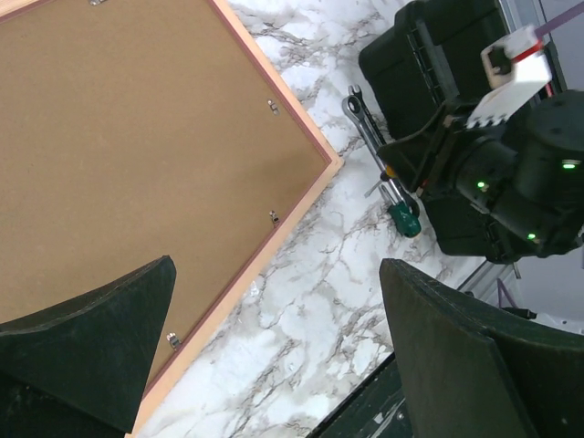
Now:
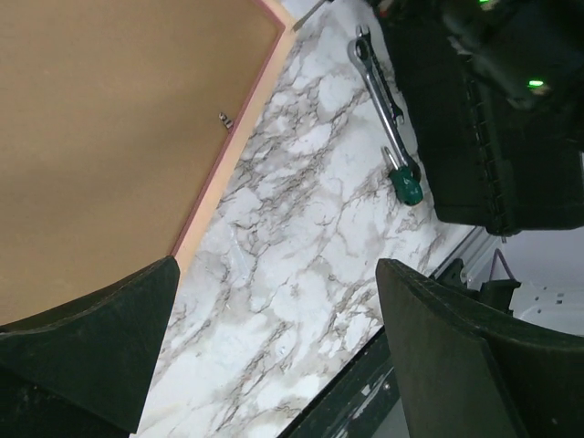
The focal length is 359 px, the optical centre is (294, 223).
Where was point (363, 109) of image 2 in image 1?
[359, 154]
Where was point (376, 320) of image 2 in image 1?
[384, 347]
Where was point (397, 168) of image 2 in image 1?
[395, 204]
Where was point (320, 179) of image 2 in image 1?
[322, 212]
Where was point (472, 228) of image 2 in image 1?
[479, 264]
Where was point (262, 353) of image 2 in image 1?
[271, 367]
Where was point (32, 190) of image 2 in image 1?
[86, 213]
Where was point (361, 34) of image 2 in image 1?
[353, 92]
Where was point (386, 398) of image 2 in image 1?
[401, 429]
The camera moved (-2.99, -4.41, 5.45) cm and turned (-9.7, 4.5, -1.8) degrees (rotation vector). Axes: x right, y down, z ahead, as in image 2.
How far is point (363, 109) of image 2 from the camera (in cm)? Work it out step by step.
Same point in image 1: (359, 154)
Lens distortion: small
With the camera's turn undone = (359, 154) rotated by (9.7, -4.5, 1.8) degrees = (336, 91)
Shift in x = 336 − 363 = -27 px
Pixels from centre = 336 − 294 = 42 px
Depth = (focal length × move right − pixels from centre × move ahead) / shift = (359 × (-2.99) − 42 × 5.45) / (-27) = (-1073.41 − 228.9) / (-27) = -1302.31 / (-27) = 48.2 cm
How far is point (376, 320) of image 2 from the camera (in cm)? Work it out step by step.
Same point in image 1: (384, 347)
Lens distortion: small
With the camera's turn undone = (384, 347) rotated by (9.7, -4.5, 1.8) degrees = (349, 283)
Shift in y = 283 − 320 = -37 px
Pixels from centre = 283 − 223 = 60 px
Depth = (focal length × move down − pixels from centre × move ahead) / shift = (359 × (-4.41) − 60 × 5.45) / (-37) = (-1583.19 − 327) / (-37) = -1910.19 / (-37) = 51.6 cm
